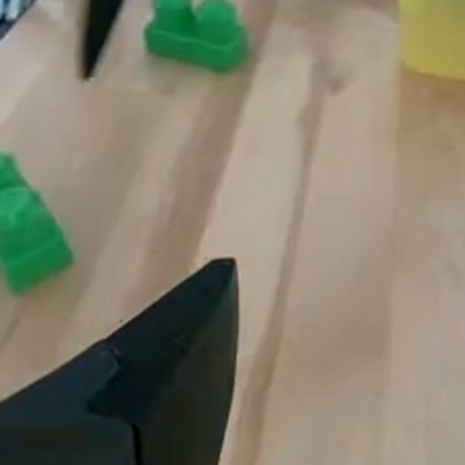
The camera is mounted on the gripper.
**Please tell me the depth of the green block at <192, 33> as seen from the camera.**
About 43.0 cm.

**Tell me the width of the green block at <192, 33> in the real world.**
About 4.0 cm.

